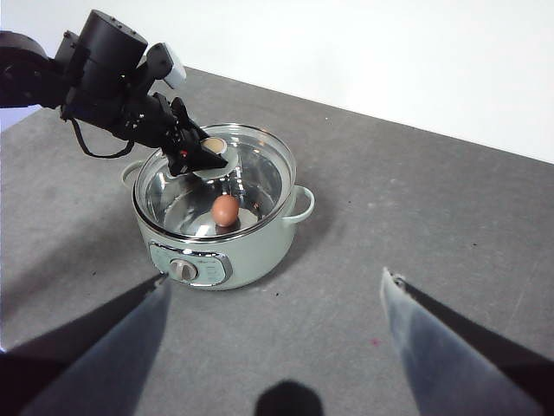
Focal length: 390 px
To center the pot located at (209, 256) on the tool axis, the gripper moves 9.8 cm left and 17.4 cm down.
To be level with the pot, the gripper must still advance 34.0 cm.
